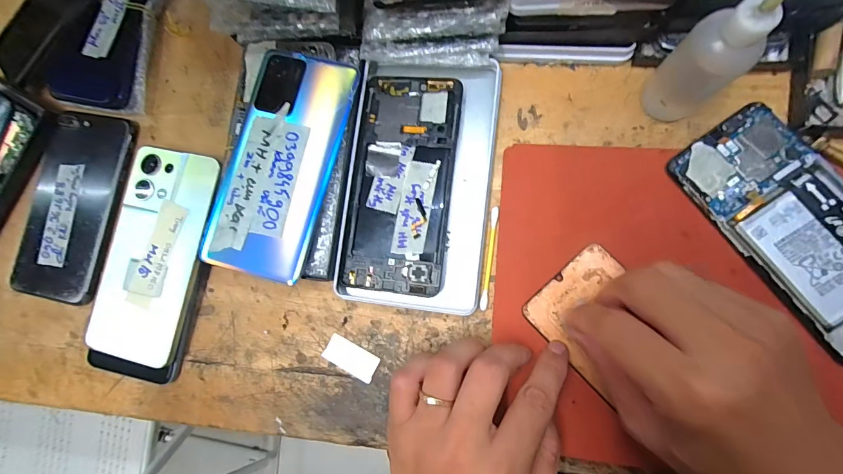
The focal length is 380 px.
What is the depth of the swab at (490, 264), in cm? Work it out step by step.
Edge pixels: (496, 206), (483, 311)
Real size parallel to the image plane ≈ 7.4 cm
Size in the image = √((496 - 483)² + (311 - 206)²) = 106 px
Distance from the camera = focal length · real size / size in the image = 380 · 7.4 / 106 = 26.5 cm
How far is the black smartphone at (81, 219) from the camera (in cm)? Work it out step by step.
Edge pixels: (98, 115), (49, 299)
Real size parallel to the image plane ≈ 15.3 cm
Size in the image = √((98 - 49)² + (299 - 115)²) = 190 px
Distance from the camera = focal length · real size / size in the image = 380 · 15.3 / 190 = 30.6 cm
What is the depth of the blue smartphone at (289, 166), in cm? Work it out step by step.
Edge pixels: (313, 56), (245, 272)
Real size parallel to the image plane ≈ 15.9 cm
Size in the image = √((313 - 245)² + (272 - 56)²) = 226 px
Distance from the camera = focal length · real size / size in the image = 380 · 15.9 / 226 = 26.7 cm
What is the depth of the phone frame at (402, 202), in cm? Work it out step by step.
Edge pixels: (413, 77), (388, 292)
Real size parallel to the image plane ≈ 15.6 cm
Size in the image = √((413 - 388)² + (292 - 77)²) = 216 px
Distance from the camera = focal length · real size / size in the image = 380 · 15.6 / 216 = 27.4 cm
